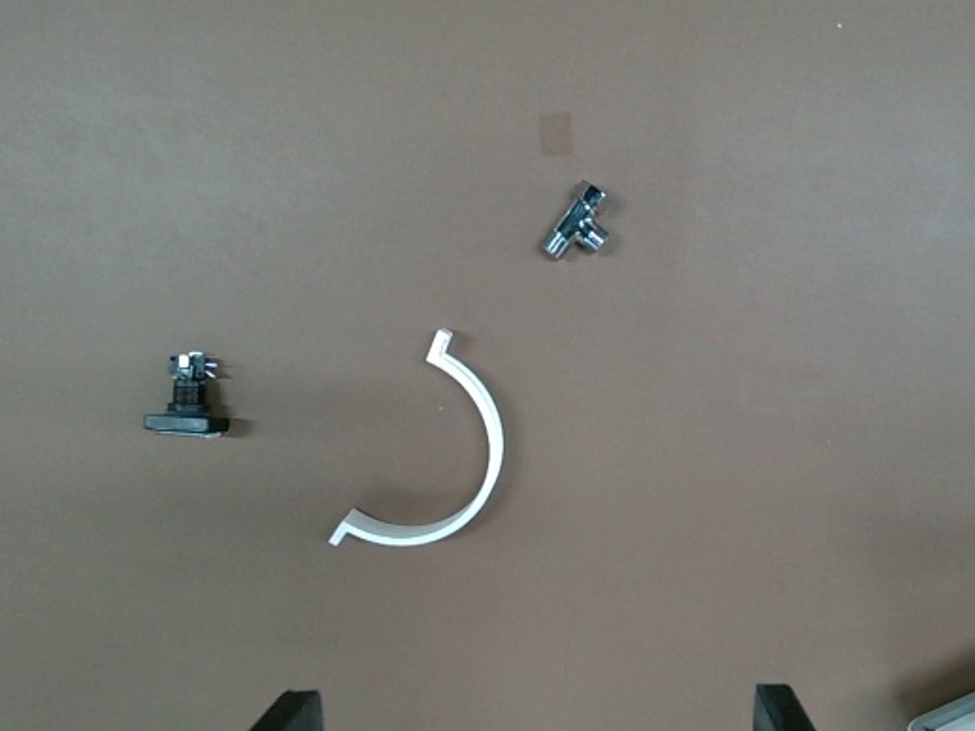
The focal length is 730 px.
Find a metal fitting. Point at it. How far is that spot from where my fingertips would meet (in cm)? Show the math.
Where the fingertips would meet: at (542, 704), depth ≈ 16.4 cm
Metal fitting: at (583, 221), depth ≈ 53.2 cm
Forward = object depth - fingertip depth = 53.2 - 16.4 = 36.8 cm
Right of the fingertips ≈ 0.7 cm
Down from the fingertips ≈ -21.3 cm
Straight-line distance = √(forward² + right² + down²) = √(36.8² + 0.7² + (-21.3)²) = 42.5 cm
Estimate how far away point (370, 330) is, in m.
0.566
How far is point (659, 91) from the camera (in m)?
0.528
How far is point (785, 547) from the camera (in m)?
0.599
